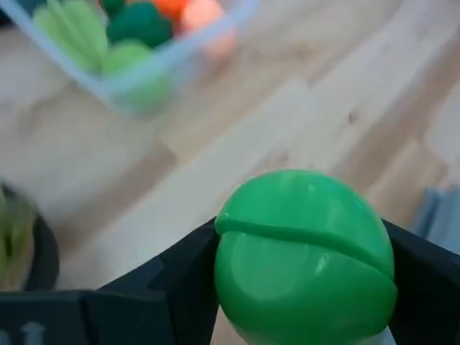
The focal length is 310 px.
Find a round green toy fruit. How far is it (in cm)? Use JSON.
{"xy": [307, 292], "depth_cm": 6.4}
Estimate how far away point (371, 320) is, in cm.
6.7
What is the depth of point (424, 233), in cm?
24.4
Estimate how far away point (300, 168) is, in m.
0.275
